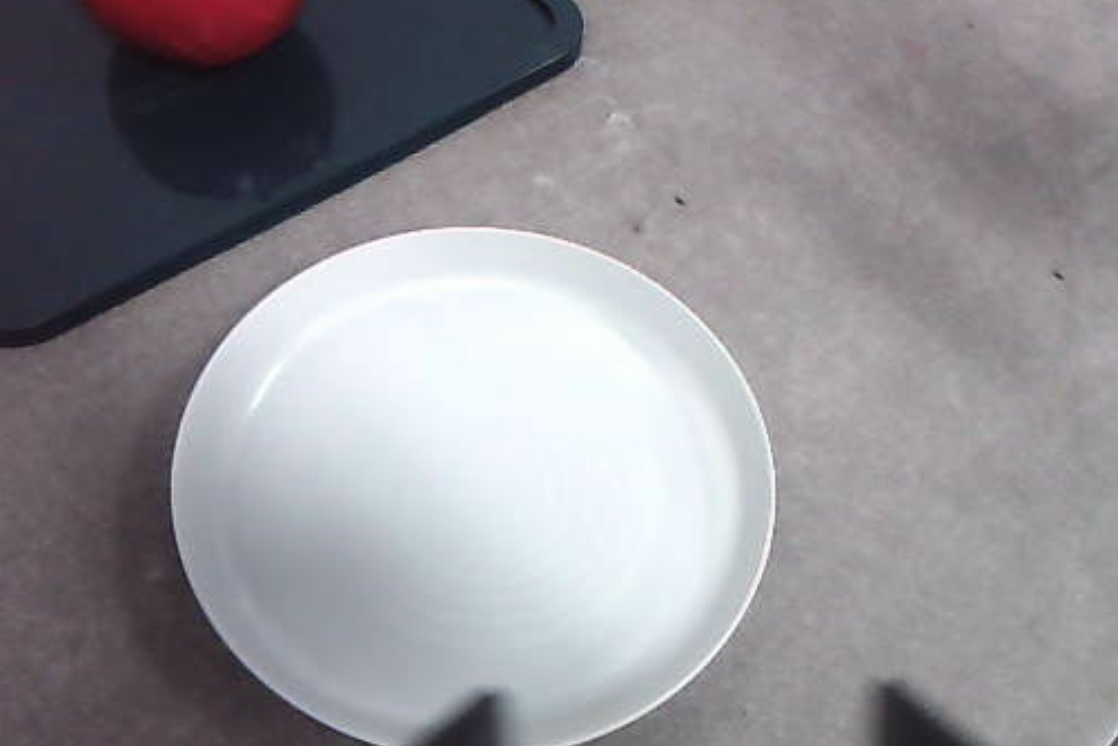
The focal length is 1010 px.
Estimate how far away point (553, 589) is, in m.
0.325
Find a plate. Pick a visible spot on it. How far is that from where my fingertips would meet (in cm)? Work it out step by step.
Where the fingertips would meet: at (699, 714), depth ≈ 12.3 cm
Plate: at (475, 459), depth ≈ 34.0 cm
Ahead = object depth − fingertip depth = 34.0 − 12.3 = 21.7 cm
Right of the fingertips ≈ -7.4 cm
Down from the fingertips ≈ -3.3 cm
Straight-line distance = √(ahead² + right² + down²) = √(21.7² + (-7.4)² + (-3.3)²) = 23.2 cm
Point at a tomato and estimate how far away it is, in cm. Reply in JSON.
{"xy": [201, 1], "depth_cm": 34.9}
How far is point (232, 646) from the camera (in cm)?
28.2
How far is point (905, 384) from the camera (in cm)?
39.6
